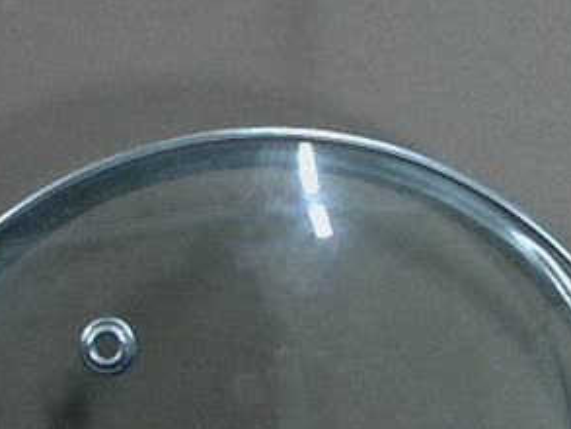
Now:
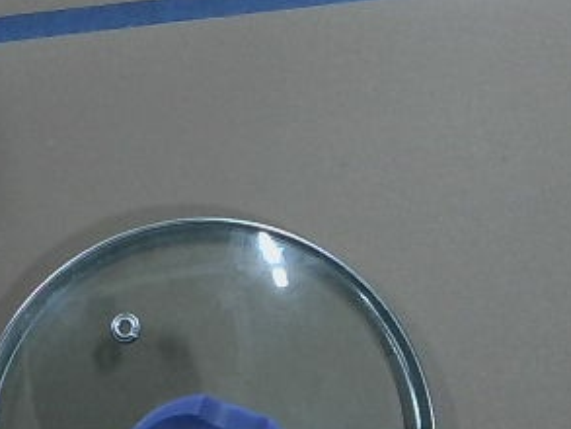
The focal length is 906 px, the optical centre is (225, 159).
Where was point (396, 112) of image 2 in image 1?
out of view
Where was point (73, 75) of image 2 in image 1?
out of view
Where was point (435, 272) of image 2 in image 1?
out of view
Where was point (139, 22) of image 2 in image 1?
out of view
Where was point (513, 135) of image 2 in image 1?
out of view
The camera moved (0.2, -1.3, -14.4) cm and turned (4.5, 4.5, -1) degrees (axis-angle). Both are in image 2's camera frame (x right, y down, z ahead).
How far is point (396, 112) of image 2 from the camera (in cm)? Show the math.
In image 1: out of view, so can't triangulate
Depth ≈ 35.4 cm
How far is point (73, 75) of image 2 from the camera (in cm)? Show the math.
In image 1: out of view, so can't triangulate
Depth ≈ 34.8 cm
